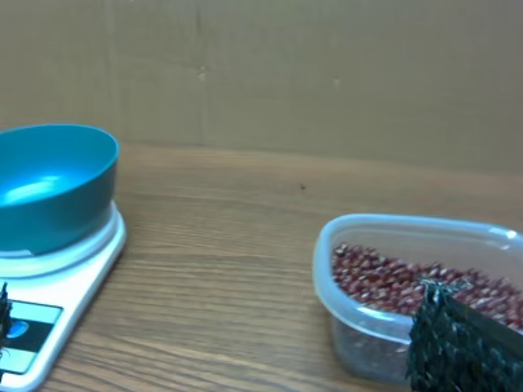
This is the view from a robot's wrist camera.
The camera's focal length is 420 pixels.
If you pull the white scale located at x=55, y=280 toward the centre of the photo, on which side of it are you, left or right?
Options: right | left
right
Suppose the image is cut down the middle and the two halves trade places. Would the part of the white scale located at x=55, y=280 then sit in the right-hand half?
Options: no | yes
yes
